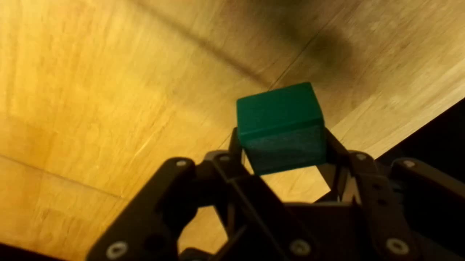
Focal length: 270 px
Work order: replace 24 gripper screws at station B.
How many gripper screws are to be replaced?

24 screws

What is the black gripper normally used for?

It is used for grasping and holding objects.

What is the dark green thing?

It looks like a small block with flat faces.

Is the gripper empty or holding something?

It is holding something between its fingers.

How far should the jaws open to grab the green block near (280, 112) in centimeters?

4.4 centimetres

